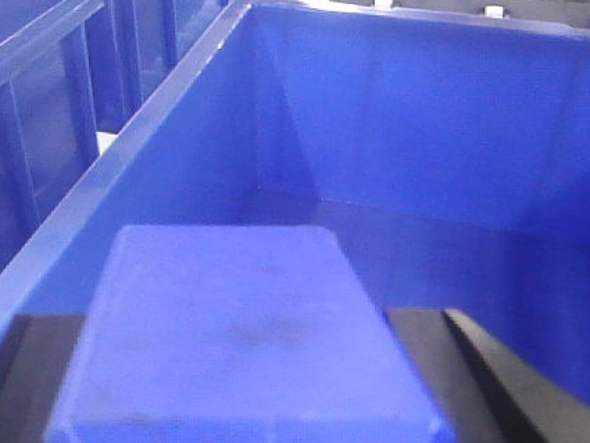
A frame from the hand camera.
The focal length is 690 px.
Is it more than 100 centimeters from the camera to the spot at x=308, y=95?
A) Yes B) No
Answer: B
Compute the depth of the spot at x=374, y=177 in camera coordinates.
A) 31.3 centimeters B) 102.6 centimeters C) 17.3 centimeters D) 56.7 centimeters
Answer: D
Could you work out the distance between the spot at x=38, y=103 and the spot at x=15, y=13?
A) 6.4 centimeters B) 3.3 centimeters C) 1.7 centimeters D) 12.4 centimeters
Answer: D
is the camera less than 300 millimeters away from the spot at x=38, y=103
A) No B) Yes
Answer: A
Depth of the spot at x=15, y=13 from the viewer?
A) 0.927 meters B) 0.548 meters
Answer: B
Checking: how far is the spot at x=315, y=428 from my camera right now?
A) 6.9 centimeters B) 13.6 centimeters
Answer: A
